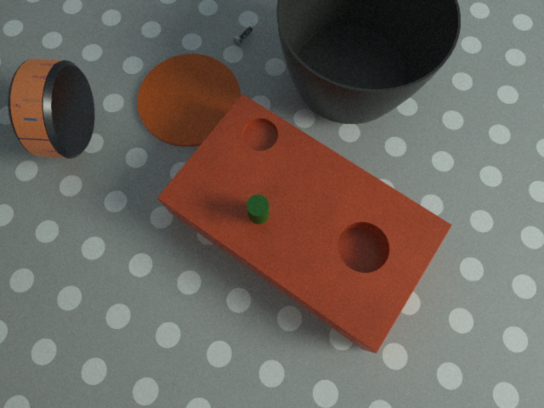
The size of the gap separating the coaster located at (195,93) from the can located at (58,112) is 0.040 m.
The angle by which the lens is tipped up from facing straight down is 17 deg.
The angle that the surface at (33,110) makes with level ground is 31 deg.
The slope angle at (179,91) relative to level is 0 deg.
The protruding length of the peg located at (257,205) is 0.026 m.
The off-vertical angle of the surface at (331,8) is 15 deg.
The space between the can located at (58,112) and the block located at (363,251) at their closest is 0.094 m.
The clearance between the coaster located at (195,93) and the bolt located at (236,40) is 0.027 m.
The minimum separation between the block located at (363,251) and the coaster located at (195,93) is 0.007 m.
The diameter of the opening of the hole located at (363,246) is 0.041 m.
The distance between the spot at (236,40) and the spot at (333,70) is 0.105 m.
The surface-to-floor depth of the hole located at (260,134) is 0.007 m.
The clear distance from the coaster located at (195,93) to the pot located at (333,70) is 0.053 m.
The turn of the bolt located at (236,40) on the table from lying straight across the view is 50 deg.
